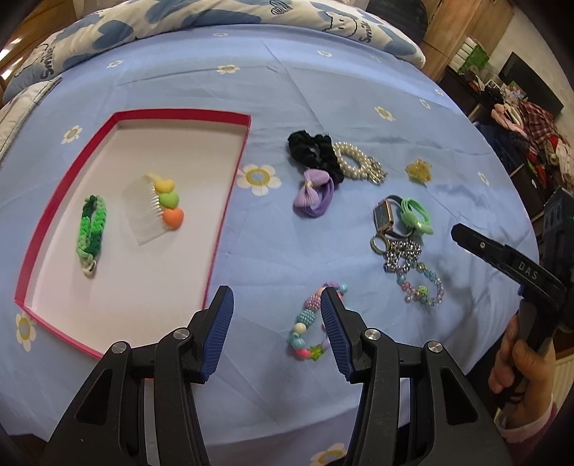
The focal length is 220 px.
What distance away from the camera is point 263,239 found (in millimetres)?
202

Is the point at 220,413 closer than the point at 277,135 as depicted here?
Yes

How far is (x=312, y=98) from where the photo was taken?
1.095 feet

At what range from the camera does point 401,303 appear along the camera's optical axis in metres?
0.193

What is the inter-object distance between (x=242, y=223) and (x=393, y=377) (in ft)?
0.581

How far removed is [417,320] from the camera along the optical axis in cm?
18.5

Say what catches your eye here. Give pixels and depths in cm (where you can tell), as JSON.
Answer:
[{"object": "blue sheet", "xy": [273, 90], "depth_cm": 32.5}, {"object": "green bracelet", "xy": [92, 233]}, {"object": "purple bow", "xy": [312, 195], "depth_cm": 21.0}, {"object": "red tray", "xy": [200, 173], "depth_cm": 22.4}, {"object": "chunky bead bracelet", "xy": [311, 324]}]

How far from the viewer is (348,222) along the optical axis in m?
0.229

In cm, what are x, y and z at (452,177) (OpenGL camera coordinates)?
(35.0, 11.5, -32.6)

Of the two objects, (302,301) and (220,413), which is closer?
(220,413)

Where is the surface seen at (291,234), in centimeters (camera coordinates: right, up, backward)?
(1.4, 0.1, -21.0)

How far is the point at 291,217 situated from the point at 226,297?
5.06 inches

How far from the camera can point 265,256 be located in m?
0.194

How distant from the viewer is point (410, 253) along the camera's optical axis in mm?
220

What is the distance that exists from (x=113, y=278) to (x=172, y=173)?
128mm

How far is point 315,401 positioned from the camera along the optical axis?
0.140 m

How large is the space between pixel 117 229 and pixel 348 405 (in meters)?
0.268

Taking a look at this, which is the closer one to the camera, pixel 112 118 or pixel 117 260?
pixel 117 260
